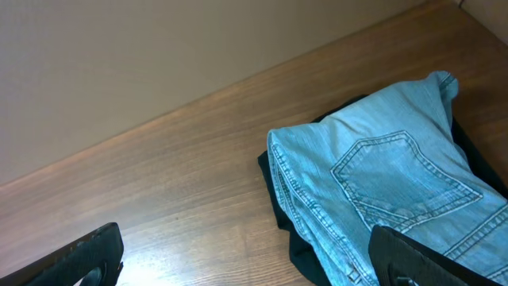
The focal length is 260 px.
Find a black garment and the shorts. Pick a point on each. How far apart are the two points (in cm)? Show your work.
Black garment: at (305, 246), depth ≈ 31.8 cm
Shorts: at (381, 170), depth ≈ 32.7 cm
Gap in the image plane ≈ 13.6 cm
Depth gap = 32.7 − 31.8 = 0.9 cm
Total distance = √(gap in the image plane² + depth gap²) = √(13.6² + 0.9²) = 13.6 cm
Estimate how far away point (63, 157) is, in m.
0.62
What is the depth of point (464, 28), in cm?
43.8
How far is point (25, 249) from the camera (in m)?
0.54
